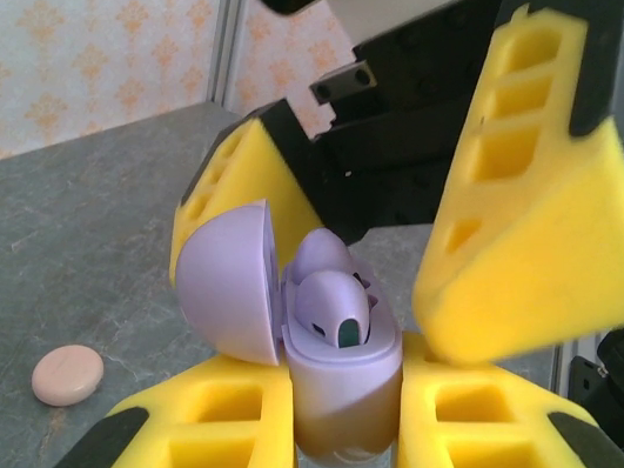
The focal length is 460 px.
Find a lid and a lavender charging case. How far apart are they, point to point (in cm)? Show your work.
Lid: pixel (226, 266), depth ≈ 7.1 cm
Lavender charging case: pixel (236, 301), depth ≈ 6.9 cm
Offset across the image ≈ 0.5 cm
Depth offset = 7.1 − 6.9 = 0.2 cm
Distance = √(offset across the image² + depth offset²) = √(0.5² + 0.2²) = 0.5 cm
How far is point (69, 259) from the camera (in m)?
0.48
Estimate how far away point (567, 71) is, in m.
0.08
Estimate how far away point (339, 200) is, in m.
0.18
